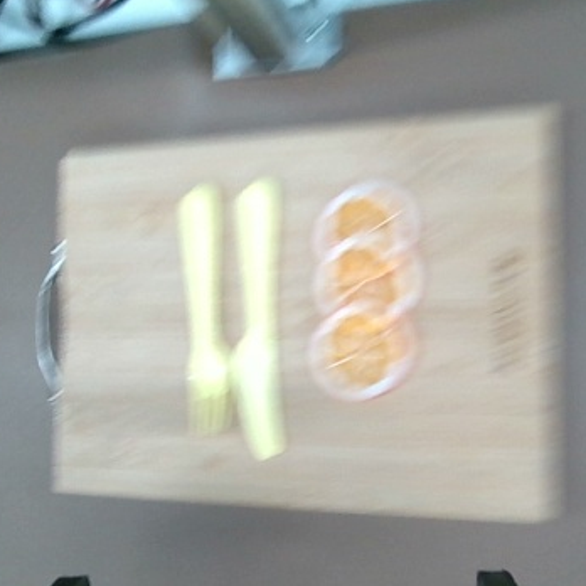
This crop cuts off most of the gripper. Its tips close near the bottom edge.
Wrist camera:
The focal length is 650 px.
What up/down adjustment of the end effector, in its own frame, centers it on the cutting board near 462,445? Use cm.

2.2 cm down.

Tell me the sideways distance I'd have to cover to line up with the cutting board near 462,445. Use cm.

9.0 cm to the right.

